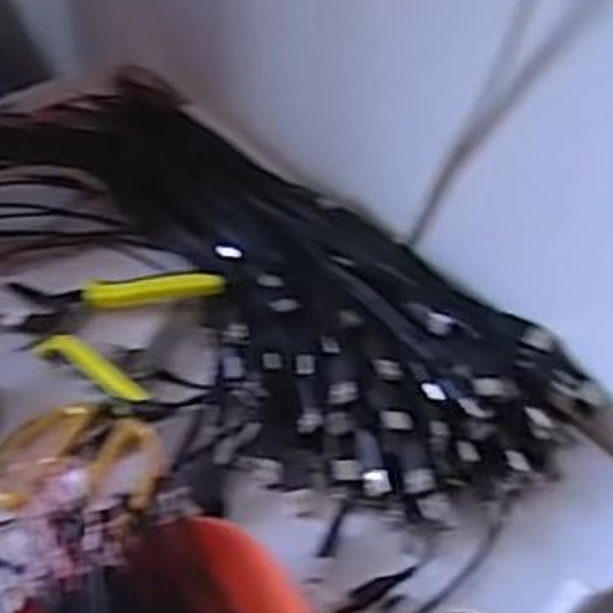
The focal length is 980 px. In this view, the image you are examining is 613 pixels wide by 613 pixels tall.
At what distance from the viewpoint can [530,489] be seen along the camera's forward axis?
0.54 m

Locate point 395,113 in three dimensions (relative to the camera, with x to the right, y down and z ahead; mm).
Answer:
(53, -116, 583)

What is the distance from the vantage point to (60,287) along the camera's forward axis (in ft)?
2.11

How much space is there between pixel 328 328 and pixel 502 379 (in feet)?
0.35

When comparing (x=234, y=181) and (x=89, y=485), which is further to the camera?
(x=234, y=181)

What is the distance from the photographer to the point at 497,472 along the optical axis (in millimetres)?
537

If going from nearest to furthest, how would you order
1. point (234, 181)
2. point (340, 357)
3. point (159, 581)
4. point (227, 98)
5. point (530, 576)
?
point (159, 581)
point (530, 576)
point (340, 357)
point (234, 181)
point (227, 98)

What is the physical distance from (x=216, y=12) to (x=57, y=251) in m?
0.22

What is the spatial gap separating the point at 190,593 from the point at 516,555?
0.17 metres

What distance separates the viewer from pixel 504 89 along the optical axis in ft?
1.65

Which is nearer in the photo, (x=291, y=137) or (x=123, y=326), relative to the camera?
(x=123, y=326)

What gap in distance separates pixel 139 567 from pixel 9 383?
0.17 m

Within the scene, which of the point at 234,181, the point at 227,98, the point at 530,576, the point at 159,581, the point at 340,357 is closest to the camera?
the point at 159,581

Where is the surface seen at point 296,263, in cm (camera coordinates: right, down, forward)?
(-0.7, -2.8, 63.0)

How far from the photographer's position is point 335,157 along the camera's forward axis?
66.7 cm

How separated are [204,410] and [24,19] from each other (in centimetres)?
69.1

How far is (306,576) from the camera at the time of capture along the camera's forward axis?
51.1cm

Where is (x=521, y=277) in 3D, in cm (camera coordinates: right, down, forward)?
(12.7, -1.7, 58.0)

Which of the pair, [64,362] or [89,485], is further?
[64,362]

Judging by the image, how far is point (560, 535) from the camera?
531mm

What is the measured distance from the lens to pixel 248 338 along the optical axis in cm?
59.4

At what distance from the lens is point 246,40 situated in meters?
0.70

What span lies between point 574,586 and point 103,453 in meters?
0.26
